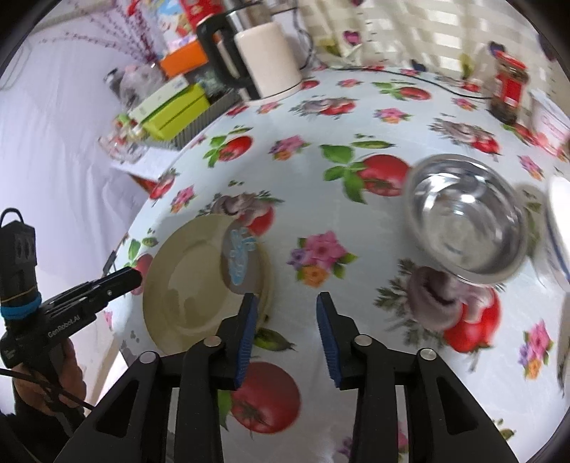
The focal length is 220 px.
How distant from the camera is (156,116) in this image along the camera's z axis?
0.382 meters

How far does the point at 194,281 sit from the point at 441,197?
0.258m

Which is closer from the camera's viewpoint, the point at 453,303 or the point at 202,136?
the point at 453,303

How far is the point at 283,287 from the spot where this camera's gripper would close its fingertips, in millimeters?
65

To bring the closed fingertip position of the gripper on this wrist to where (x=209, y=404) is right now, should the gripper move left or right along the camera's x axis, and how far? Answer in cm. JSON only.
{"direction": "left", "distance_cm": 2.3}

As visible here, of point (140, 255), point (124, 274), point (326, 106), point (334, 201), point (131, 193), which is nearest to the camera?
point (124, 274)

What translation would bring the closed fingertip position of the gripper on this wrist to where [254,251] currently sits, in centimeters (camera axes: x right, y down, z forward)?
(-2.6, -2.9, 5.4)

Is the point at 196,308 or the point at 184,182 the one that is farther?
the point at 184,182

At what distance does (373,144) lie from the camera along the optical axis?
0.806 feet

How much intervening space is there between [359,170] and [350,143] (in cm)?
5.4

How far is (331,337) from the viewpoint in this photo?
3.25 inches

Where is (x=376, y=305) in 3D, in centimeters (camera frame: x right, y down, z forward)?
(7.3, 5.1, 15.9)

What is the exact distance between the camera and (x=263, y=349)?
171 millimetres

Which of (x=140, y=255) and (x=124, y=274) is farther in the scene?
(x=140, y=255)

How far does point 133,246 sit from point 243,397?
0.310 metres

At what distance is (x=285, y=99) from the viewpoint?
39.0cm

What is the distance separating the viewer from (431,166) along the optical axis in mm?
158

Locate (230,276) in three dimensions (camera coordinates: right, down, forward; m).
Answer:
(-0.048, 0.030, 0.188)

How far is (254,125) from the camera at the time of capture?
36.2 cm

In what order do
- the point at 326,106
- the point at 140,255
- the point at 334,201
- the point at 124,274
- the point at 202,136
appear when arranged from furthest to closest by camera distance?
the point at 202,136 → the point at 326,106 → the point at 140,255 → the point at 334,201 → the point at 124,274

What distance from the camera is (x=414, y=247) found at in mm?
169

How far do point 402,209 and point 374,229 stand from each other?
0.037 m

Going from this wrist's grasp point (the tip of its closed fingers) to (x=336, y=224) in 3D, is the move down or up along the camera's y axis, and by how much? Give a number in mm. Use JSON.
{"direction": "up", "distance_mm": 53}

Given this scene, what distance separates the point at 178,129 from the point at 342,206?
45.8 centimetres

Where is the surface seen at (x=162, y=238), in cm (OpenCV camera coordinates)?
(-18.4, -0.6, 29.4)

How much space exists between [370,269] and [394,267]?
2.1 cm

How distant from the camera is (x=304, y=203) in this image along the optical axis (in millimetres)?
233
